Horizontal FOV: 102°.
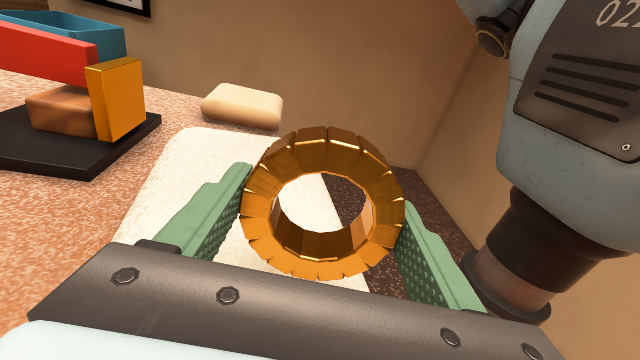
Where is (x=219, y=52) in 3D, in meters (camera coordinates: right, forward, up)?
(-0.770, 2.015, 0.977)

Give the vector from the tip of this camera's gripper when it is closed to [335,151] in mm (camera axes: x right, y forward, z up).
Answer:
(6, -39, 22)

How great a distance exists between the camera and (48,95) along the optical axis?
366 millimetres

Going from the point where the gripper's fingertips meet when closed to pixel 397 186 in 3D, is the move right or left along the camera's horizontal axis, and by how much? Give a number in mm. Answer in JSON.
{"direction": "right", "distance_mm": 34}

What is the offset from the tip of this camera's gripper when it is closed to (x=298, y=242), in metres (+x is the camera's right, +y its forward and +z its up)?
(-0.013, -0.005, -0.026)

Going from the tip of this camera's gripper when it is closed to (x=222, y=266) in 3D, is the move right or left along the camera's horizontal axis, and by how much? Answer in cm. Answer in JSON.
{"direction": "left", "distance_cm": 2.4}

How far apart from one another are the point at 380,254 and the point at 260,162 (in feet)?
0.254

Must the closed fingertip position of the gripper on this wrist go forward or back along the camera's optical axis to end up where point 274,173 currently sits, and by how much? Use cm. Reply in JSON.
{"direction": "back", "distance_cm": 3.4}

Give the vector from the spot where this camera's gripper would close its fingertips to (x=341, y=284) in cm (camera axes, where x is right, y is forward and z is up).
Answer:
(1.6, 5.3, -7.2)

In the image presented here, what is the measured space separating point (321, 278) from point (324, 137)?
79 mm

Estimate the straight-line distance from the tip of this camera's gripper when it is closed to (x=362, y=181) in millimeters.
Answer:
39

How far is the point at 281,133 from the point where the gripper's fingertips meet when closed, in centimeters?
231.8

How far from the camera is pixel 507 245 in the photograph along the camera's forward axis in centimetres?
34.1

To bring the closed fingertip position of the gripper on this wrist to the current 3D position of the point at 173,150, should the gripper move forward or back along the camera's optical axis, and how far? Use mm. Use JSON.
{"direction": "forward", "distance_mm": 163}

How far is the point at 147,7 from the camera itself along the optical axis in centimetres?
180.8

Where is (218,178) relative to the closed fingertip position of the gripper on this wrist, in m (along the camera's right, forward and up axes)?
(-0.110, 0.130, 0.011)

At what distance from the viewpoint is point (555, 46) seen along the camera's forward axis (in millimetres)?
264

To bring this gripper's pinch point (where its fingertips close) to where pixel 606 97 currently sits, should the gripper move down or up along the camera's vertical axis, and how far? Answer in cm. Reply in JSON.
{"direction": "up", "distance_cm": 7.8}

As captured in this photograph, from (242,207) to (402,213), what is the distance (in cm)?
7.7

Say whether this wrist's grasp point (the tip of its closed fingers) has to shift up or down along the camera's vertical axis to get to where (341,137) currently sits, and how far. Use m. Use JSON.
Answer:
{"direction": "up", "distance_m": 0.029}
